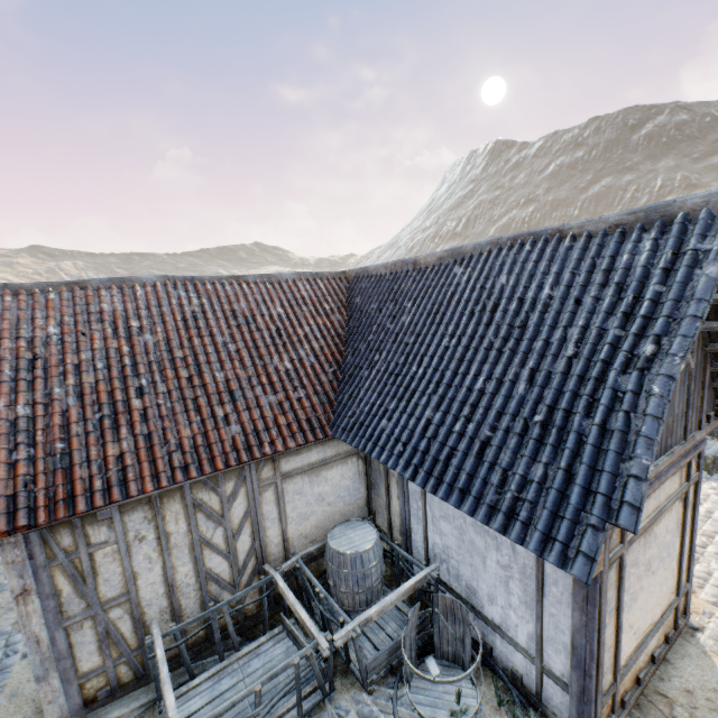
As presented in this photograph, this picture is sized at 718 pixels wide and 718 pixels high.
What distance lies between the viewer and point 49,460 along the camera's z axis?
4.76 metres

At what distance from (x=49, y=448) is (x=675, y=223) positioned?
26.5 ft

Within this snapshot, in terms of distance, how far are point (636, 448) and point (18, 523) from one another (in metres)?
6.56

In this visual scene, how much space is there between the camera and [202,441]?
556 cm

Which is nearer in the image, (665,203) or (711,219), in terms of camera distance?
(711,219)

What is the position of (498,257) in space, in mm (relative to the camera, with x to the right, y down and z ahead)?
(2190, -1592, 5629)

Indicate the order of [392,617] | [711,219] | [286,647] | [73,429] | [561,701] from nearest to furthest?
[711,219] → [561,701] → [73,429] → [286,647] → [392,617]

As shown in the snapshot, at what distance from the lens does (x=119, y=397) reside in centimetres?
554

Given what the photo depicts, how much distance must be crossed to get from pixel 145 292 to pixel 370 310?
14.8 ft

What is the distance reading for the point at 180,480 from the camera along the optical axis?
5074mm

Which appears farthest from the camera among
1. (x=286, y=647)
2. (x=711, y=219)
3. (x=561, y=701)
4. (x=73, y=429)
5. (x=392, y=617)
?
(x=392, y=617)

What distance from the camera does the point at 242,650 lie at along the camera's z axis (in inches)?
217

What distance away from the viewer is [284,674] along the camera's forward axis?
5137 mm

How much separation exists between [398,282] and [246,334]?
10.9 ft

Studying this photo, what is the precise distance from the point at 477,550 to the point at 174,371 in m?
5.56

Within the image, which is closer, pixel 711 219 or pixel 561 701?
pixel 711 219

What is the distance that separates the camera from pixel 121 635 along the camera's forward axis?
5047mm

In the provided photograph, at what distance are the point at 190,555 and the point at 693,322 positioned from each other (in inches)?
270

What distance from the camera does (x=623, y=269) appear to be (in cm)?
401

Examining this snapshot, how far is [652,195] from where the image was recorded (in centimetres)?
6669

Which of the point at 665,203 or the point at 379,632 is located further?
the point at 379,632

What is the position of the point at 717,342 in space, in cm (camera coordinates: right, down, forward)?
(477, -22, 478)

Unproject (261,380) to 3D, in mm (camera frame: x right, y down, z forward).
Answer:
(-1786, 403, 6605)
